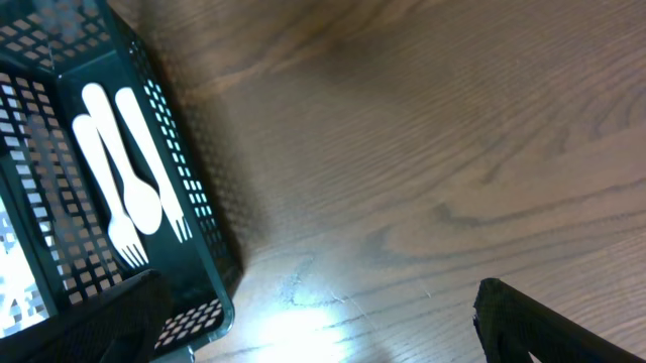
Along the gripper's pointing direction, how far is the fingertip plane from the black basket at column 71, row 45? Use cm.
=> ~24.9 cm
With respect to the gripper, is the black basket located on the left or on the right?
=> left
